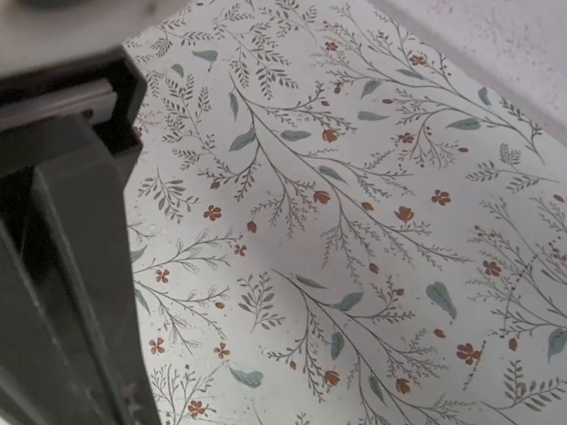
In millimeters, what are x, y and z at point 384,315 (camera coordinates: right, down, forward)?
(78, 83, 420)

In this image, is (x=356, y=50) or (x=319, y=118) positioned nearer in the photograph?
(x=319, y=118)

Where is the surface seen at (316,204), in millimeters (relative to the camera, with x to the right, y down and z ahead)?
(25, -5, 471)

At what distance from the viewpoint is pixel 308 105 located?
0.54m

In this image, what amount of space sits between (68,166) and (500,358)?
404mm

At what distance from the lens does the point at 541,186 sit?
522 mm

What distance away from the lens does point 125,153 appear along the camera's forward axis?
131mm

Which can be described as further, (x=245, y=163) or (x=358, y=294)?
(x=245, y=163)

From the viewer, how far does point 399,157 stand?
0.52 m

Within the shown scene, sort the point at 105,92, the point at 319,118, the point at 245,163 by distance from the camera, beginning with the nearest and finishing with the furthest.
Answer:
1. the point at 105,92
2. the point at 245,163
3. the point at 319,118

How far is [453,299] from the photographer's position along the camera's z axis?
1.442 ft

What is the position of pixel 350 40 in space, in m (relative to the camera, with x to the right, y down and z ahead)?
(0.065, -0.183, 0.603)

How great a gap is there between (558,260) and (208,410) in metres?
0.33

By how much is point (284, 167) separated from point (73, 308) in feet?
1.32

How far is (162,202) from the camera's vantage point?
44.1 centimetres

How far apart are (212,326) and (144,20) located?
1.135ft

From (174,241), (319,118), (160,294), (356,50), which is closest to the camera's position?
(160,294)

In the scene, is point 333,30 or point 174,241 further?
point 333,30

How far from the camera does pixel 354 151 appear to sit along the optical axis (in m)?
0.51

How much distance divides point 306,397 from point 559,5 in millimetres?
435

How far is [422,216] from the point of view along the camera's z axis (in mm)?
481

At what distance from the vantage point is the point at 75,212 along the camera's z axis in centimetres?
9.4

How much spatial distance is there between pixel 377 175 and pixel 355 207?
4.4cm
